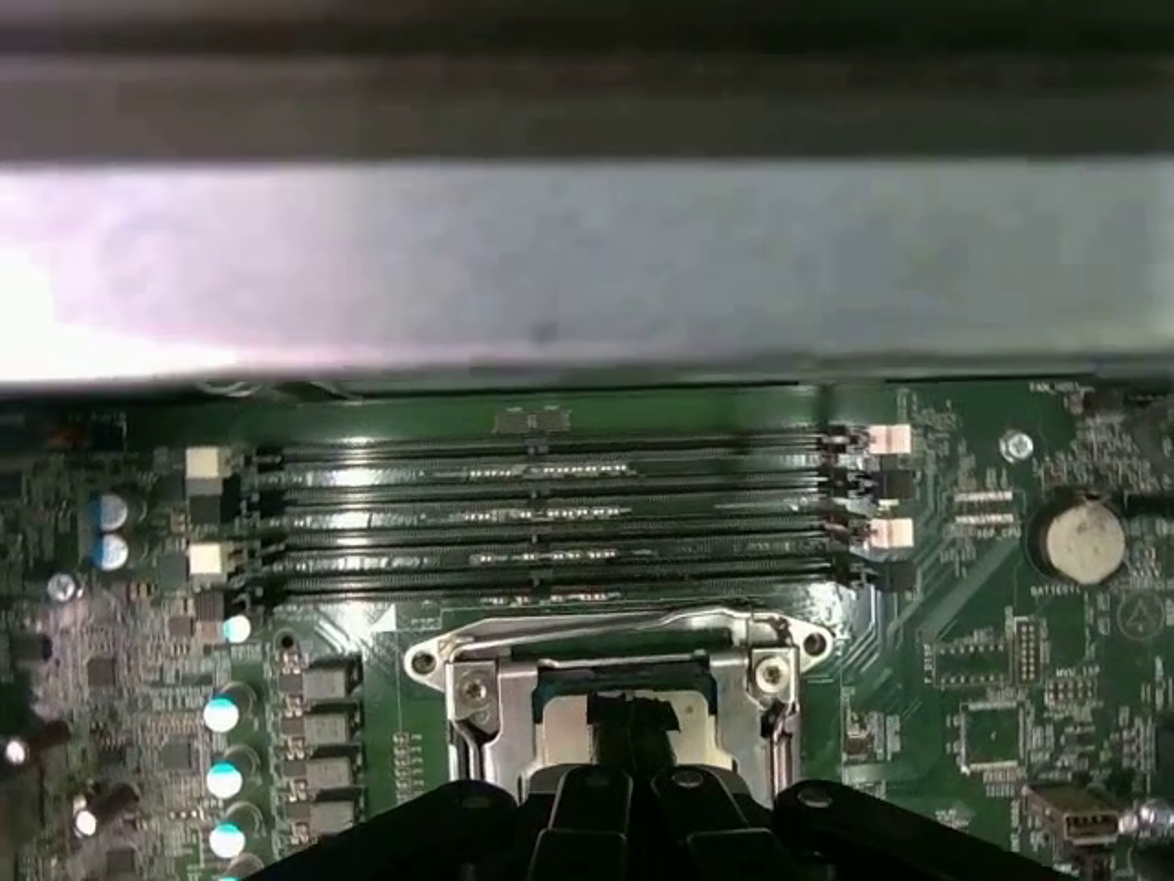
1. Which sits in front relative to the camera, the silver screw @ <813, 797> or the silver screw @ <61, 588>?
the silver screw @ <813, 797>
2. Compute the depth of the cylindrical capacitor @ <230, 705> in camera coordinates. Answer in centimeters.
16.5cm
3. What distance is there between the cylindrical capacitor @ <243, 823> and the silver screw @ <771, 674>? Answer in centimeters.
13.0cm
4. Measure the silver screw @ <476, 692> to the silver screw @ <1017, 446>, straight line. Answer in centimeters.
14.6cm
